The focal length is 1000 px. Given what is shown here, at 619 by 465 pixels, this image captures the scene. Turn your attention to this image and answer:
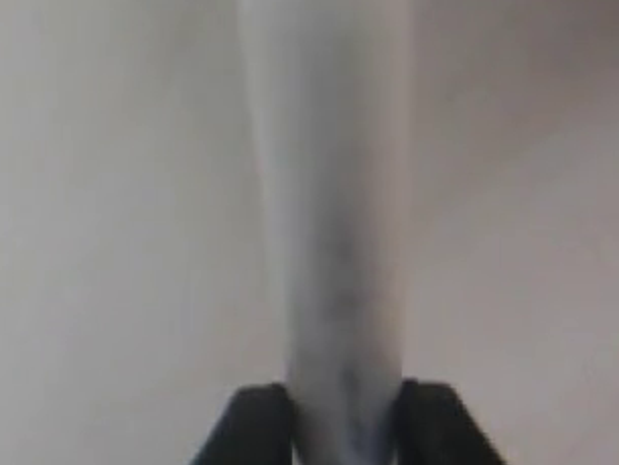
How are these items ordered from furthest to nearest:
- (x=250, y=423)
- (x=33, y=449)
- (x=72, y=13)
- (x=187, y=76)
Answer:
(x=33, y=449) → (x=72, y=13) → (x=187, y=76) → (x=250, y=423)

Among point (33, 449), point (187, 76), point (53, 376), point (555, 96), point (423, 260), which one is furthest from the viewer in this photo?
point (33, 449)

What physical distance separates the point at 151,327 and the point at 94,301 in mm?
24

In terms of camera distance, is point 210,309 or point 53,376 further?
point 53,376

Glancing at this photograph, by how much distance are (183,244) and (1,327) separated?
0.10 meters

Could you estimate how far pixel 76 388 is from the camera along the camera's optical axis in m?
0.31

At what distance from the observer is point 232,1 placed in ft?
0.75

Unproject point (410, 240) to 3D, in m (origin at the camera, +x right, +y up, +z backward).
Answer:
(0.022, -0.002, -0.213)

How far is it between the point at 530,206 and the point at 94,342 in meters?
0.16

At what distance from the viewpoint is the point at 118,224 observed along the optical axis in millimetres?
278

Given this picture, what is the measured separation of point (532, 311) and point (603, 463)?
32 mm

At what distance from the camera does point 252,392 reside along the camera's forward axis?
113mm

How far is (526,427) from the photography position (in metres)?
0.21

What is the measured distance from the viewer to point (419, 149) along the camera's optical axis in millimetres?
206

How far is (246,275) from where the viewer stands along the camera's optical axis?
0.819 ft

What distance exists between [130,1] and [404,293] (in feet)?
0.34

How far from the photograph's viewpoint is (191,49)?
0.24m

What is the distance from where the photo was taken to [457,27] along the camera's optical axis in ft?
0.63

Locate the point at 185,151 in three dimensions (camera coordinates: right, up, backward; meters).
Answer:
(-0.031, 0.021, -0.253)

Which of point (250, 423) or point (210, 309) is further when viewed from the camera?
point (210, 309)

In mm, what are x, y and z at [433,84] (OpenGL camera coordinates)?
(25, 30, -199)

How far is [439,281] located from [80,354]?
0.14 m

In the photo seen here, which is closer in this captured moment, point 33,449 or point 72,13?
point 72,13
